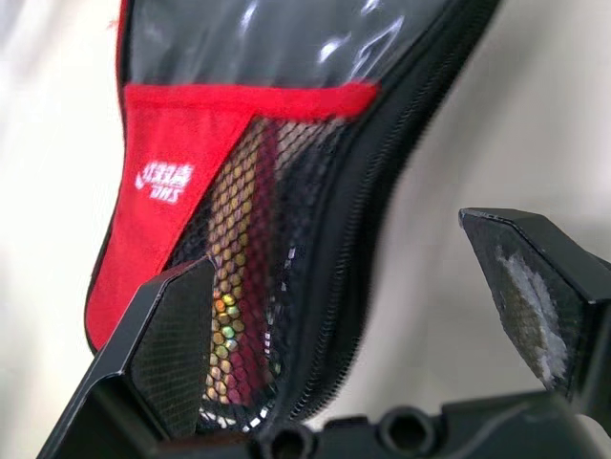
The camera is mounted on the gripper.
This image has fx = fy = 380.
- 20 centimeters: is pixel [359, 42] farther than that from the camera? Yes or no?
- no
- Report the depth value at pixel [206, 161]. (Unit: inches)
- 5.5 inches
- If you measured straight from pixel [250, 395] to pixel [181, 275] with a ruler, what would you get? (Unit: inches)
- 1.8 inches
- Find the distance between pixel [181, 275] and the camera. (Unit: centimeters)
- 8.4 centimeters
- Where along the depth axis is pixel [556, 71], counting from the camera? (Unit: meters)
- 0.113 meters
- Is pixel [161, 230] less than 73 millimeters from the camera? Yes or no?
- no
